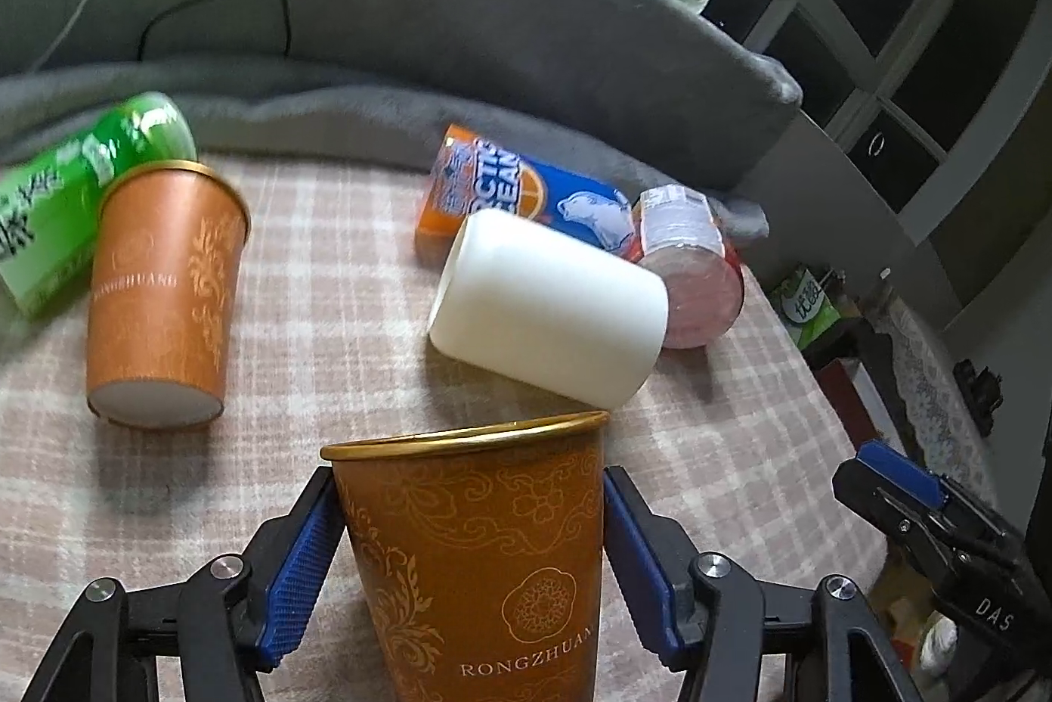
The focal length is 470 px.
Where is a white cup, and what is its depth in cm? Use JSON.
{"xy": [536, 306], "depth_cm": 18.5}
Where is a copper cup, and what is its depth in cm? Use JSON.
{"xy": [473, 529], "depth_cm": 8.1}
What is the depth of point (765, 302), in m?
0.42
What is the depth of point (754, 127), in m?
0.39
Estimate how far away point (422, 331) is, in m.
0.23
